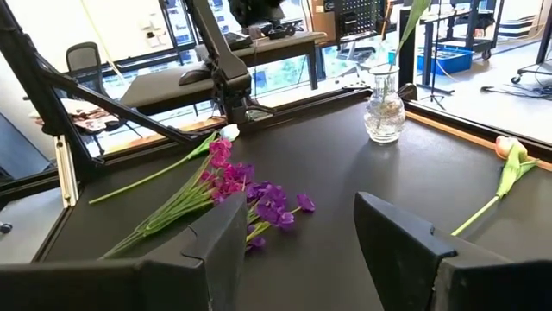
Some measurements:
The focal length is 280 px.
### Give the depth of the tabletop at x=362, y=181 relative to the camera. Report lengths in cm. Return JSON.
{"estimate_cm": 43.6}

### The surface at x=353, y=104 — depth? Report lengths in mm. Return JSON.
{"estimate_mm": 741}

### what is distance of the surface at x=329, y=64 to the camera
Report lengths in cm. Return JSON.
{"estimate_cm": 351.5}

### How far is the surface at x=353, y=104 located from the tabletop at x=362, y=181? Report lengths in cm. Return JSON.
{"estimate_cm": 35.8}

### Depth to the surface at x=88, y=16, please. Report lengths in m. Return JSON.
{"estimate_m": 2.399}

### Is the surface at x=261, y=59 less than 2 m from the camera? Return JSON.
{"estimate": true}

